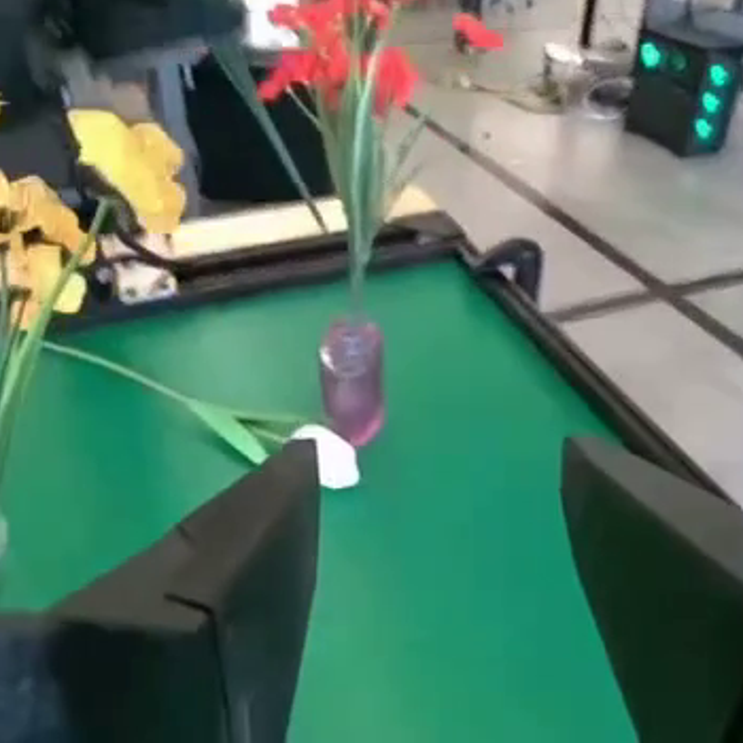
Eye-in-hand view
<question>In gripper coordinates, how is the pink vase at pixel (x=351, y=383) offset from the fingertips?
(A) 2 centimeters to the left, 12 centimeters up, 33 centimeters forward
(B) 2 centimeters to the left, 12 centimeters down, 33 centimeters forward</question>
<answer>B</answer>
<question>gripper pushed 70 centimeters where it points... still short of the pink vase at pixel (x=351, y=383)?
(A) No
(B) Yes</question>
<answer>A</answer>
